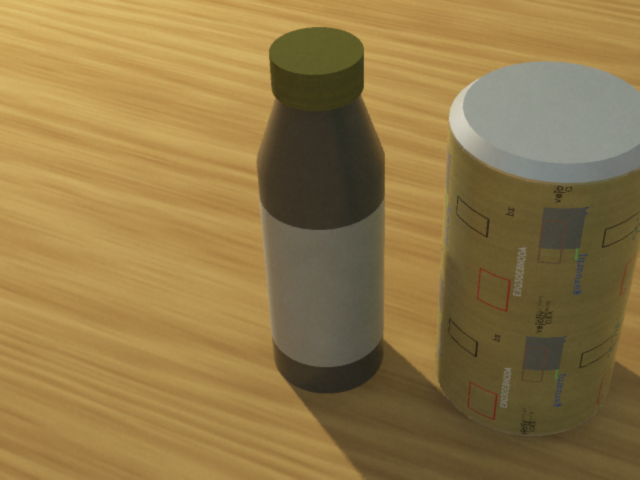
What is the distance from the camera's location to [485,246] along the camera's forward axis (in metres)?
0.325

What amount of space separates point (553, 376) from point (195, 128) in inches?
10.20

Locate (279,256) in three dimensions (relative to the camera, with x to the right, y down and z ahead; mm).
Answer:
(-14, 6, 359)

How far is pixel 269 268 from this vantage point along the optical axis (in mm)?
371

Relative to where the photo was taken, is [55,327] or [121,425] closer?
[121,425]

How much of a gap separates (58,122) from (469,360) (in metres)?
0.287

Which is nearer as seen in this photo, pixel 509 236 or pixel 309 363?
pixel 509 236

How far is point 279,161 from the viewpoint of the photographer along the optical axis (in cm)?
33.5

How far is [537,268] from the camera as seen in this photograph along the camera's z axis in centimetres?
32.1

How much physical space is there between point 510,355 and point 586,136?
0.082 meters

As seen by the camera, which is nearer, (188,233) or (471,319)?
(471,319)

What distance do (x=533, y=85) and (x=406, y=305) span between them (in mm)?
130

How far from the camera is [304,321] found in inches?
14.67

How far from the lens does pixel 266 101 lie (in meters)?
0.557

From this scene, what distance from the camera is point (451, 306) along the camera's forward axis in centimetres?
35.8

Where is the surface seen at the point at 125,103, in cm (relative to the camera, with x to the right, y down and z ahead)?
(-10.6, -7.4, 56.0)

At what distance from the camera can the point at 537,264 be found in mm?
320

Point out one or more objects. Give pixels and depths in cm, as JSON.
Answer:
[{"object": "can", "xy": [537, 244], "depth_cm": 31.5}]
